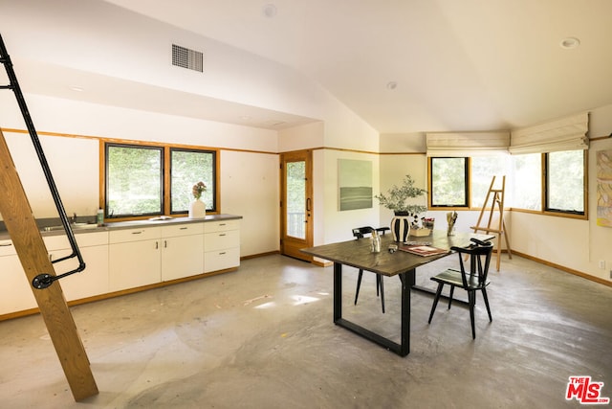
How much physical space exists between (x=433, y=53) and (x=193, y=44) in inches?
121

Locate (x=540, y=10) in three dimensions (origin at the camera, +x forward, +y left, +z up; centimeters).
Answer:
(296, -234, 194)

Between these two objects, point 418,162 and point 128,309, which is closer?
point 128,309

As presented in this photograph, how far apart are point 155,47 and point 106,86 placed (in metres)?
0.72

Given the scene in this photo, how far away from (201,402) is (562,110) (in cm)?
590

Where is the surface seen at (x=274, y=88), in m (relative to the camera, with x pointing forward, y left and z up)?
(4.44, 0.46, 1.73)

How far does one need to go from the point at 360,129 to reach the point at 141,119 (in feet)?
12.3

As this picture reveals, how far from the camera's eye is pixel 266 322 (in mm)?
3080

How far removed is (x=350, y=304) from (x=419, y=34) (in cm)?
337

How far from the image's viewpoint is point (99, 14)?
303 cm

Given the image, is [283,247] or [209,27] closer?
[209,27]

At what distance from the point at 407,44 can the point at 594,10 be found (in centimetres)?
176

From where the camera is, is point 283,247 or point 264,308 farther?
point 283,247

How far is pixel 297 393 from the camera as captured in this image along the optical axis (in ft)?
6.71

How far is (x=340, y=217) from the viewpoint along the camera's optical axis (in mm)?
5445

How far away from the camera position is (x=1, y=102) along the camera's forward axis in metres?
3.43

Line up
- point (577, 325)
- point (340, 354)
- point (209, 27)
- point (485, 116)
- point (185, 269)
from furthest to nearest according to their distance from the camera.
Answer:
1. point (485, 116)
2. point (185, 269)
3. point (209, 27)
4. point (577, 325)
5. point (340, 354)

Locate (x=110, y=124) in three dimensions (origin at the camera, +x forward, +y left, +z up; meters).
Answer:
(4.15, 2.73, 1.11)

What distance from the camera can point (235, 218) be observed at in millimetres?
4840

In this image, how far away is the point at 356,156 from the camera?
5.69 metres

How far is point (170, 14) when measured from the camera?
335 centimetres

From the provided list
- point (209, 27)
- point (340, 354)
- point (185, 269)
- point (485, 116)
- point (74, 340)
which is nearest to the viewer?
point (74, 340)

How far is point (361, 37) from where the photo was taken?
12.6ft
